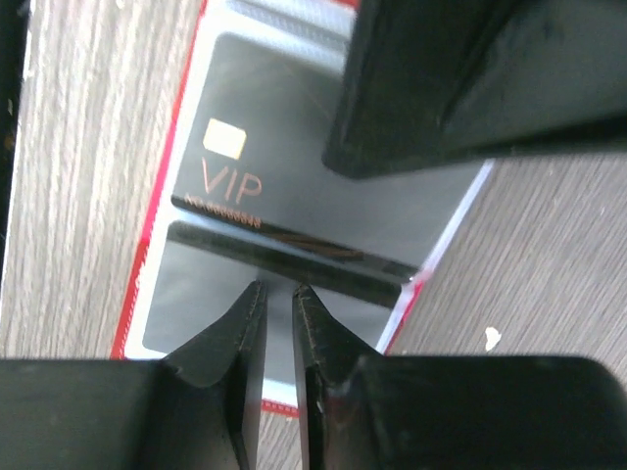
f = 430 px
front-most of pixel (464, 136), pixel (507, 241): Pixel (464, 136)
farther one between pixel (54, 44) and pixel (228, 428): Pixel (54, 44)
Euclidean pixel (104, 211)–pixel (184, 191): 38 mm
